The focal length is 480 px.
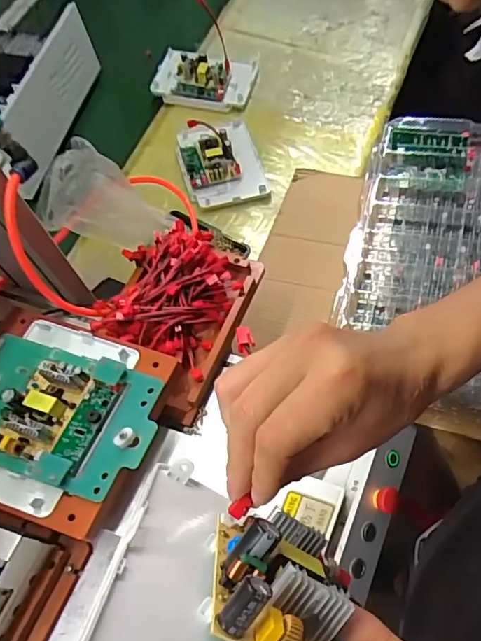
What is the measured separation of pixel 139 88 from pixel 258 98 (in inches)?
10.29

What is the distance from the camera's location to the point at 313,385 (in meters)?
0.22

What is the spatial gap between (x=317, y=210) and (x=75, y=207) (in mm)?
352

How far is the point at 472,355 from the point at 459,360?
0.035 feet

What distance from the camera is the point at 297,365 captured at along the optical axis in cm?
22.7

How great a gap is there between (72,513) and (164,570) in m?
0.29

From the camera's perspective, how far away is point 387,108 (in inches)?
39.73

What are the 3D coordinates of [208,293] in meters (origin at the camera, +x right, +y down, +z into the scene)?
(-0.031, -0.022, 0.613)

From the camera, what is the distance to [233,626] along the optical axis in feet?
0.54

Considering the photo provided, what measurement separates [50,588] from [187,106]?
88.7cm

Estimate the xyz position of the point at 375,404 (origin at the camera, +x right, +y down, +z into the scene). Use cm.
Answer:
(6.8, 4.3, 22.7)

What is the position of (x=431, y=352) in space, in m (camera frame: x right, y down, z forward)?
(0.113, 0.020, 0.268)

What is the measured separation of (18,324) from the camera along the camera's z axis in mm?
582

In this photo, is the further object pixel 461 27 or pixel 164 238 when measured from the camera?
pixel 461 27

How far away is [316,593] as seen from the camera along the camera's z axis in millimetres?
182

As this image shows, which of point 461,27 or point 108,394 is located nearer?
point 108,394

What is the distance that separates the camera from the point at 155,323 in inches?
22.60

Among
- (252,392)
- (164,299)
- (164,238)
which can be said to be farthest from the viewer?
(164,238)

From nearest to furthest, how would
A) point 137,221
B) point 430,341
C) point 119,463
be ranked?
point 430,341 → point 119,463 → point 137,221

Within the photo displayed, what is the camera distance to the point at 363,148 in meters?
0.97

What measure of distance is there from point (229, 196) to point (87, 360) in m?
0.48

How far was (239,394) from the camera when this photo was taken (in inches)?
9.39

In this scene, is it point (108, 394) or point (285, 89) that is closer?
point (108, 394)
